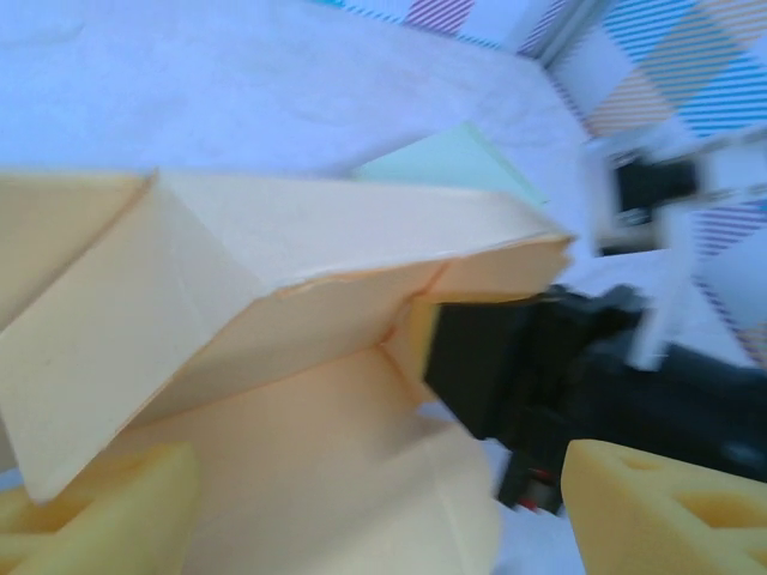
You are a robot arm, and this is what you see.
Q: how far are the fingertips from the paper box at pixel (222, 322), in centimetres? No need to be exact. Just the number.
4
